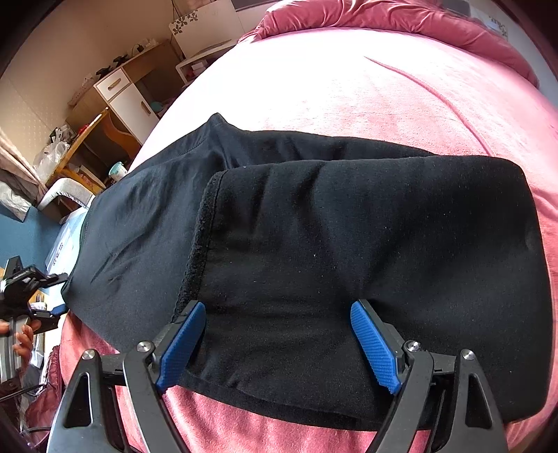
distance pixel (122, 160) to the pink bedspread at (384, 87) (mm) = 1462
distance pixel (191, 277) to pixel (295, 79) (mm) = 304
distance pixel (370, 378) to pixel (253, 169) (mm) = 137
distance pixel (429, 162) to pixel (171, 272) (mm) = 185
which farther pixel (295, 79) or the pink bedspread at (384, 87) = pixel (295, 79)
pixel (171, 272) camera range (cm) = 14.5
